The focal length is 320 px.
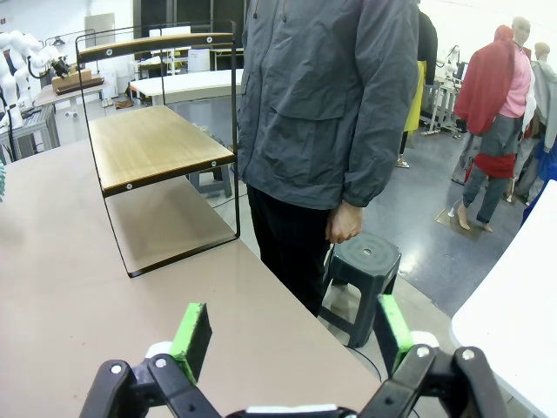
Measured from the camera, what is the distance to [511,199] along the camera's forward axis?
2695 mm

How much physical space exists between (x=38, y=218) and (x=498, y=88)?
7.822ft

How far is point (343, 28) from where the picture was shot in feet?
1.602

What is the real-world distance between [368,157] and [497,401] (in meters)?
0.536

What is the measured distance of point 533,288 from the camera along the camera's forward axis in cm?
46.2

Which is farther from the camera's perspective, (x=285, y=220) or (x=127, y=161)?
(x=285, y=220)

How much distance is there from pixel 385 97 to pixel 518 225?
2.708 metres

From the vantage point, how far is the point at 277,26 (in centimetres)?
55.9

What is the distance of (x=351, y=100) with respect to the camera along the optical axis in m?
0.562

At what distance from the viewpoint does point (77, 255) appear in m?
0.489

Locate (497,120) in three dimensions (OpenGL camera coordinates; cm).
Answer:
(149.1, 65.3, -170.6)

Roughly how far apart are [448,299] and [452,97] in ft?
13.122

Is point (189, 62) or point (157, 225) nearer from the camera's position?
point (157, 225)

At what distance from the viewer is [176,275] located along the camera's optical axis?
1.561ft

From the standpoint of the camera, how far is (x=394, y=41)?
450 mm

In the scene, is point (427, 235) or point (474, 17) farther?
point (474, 17)

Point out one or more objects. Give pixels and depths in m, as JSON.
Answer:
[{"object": "dark stool", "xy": [360, 261], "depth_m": 1.207}]

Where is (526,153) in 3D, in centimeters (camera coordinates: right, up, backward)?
(247.2, 62.3, -238.4)
